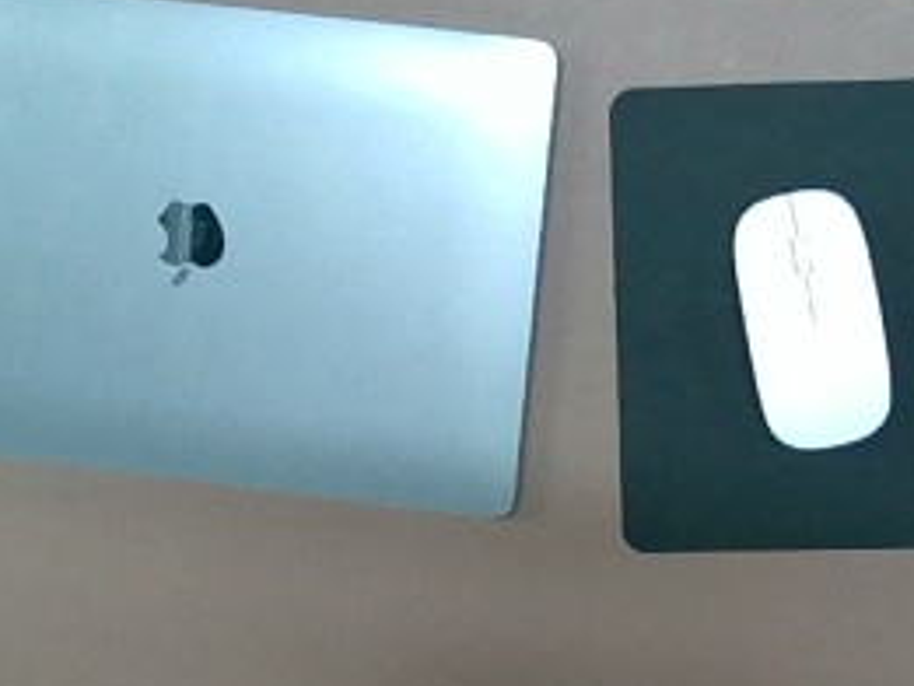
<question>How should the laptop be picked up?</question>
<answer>closed, gently, with support from underneath</answer>
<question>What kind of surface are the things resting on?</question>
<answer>They are resting on a plain, flat, brownish-grey surface.</answer>
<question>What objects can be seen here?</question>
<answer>a laptop, a mouse pad and a mouse</answer>
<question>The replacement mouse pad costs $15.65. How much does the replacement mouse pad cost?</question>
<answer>The replacement mouse pad costs $15.65.</answer>
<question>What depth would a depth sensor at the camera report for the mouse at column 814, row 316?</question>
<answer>590 mm.</answer>
